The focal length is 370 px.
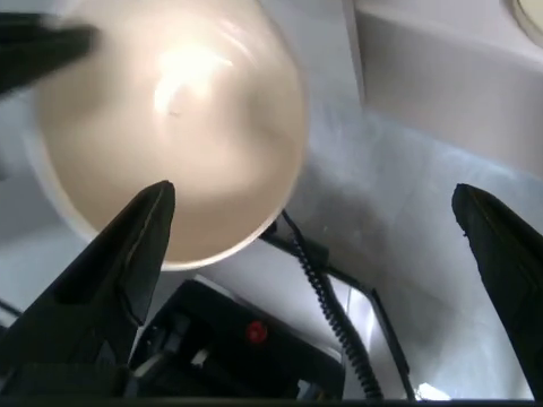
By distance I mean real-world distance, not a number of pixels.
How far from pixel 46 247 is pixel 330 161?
57.7cm

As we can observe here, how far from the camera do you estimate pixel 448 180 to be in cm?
66.2

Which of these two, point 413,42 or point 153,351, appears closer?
point 413,42

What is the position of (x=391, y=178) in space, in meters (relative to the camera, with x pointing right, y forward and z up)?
(0.230, 0.692, 0.049)

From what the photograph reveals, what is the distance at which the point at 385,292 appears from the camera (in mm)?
689

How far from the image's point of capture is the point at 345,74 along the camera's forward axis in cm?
43.0

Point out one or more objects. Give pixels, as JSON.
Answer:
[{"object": "large bowl", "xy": [179, 124]}]

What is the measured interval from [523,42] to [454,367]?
0.576 meters

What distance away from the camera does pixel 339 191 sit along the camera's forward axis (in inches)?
28.39

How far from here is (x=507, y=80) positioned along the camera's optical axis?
320 millimetres

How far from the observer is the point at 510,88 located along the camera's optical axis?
33.0 cm

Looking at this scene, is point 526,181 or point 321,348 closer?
point 321,348

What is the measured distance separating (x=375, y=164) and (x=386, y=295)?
251 millimetres

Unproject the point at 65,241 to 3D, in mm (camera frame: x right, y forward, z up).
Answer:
(-416, 762, -76)

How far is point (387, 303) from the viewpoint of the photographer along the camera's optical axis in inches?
27.08

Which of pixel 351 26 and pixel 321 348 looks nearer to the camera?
pixel 351 26

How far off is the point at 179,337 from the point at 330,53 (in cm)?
40.1

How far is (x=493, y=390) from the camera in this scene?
62.1cm
